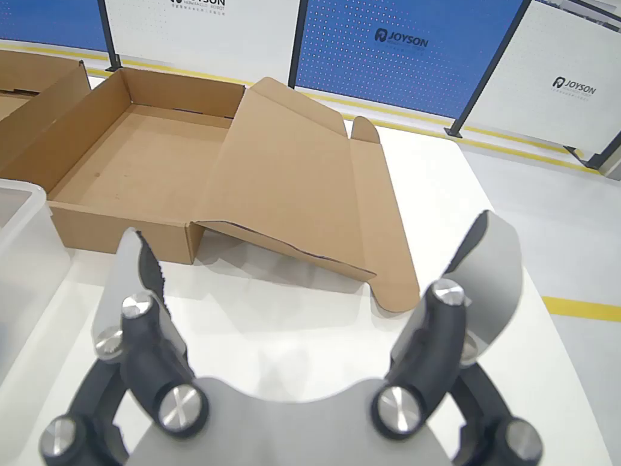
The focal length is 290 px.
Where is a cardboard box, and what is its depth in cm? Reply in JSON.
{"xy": [153, 153], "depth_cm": 42.7}
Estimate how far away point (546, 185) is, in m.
2.088
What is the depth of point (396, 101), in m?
2.404
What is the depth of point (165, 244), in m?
0.290
